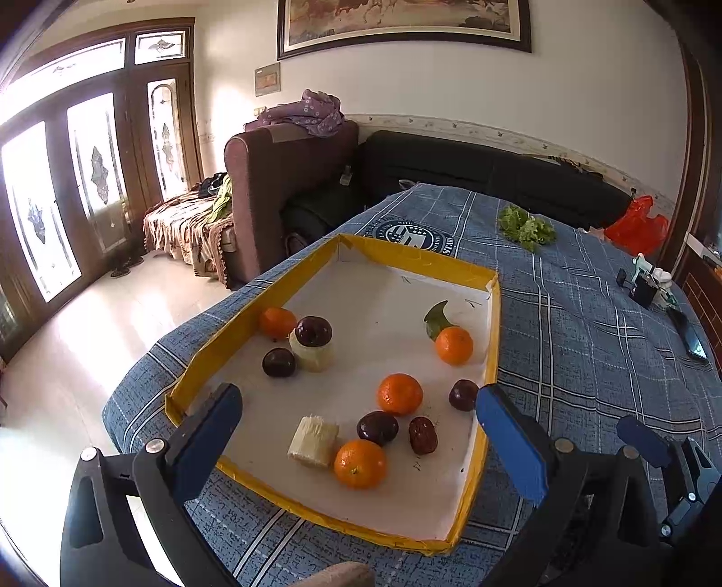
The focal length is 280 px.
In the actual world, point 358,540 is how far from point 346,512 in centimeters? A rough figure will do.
2 centimeters.
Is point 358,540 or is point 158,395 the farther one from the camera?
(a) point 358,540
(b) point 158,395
(b) point 158,395
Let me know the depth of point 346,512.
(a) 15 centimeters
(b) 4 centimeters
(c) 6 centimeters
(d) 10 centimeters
(a) 15 centimeters
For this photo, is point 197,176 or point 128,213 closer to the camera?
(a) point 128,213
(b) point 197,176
(a) point 128,213
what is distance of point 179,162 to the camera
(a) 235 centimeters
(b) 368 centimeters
(a) 235 centimeters
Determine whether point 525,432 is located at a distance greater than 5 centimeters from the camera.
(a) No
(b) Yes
(b) Yes
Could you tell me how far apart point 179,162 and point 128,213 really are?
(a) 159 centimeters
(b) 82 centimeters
(b) 82 centimeters
